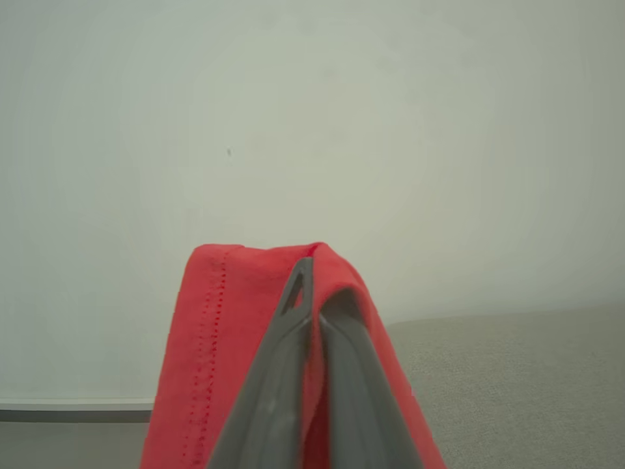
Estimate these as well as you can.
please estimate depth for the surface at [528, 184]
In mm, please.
From the viewpoint of this photo, the surface at [528, 184] is 506 mm away.

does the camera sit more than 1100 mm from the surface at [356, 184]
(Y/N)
N

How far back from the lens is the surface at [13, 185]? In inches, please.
The distance between the lens and the surface at [13, 185] is 22.1 in.

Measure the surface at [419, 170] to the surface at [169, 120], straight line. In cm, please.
The distance from the surface at [419, 170] to the surface at [169, 120] is 40.4 cm.

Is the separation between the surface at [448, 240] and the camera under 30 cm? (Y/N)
N

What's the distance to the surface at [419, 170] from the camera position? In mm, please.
The surface at [419, 170] sits 513 mm from the camera.

